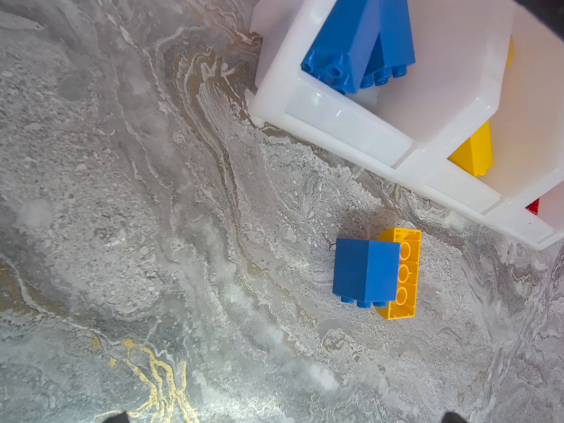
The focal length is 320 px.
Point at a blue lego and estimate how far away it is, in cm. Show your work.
Pixel: (367, 260)
Edges: (334, 271), (398, 276)
Apparent size = √((398 - 334)² + (276 - 271)²) = 64 px
True size ≈ 4.4 cm
Depth = focal length × true size / apparent size = 320 × 4.4 / 64 = 22.0 cm
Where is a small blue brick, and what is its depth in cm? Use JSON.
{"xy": [392, 56], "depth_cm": 20.0}
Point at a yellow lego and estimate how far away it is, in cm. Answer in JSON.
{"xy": [402, 308], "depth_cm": 24.7}
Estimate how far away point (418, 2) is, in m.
0.225
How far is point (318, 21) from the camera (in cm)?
13.2
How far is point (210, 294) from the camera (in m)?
0.185
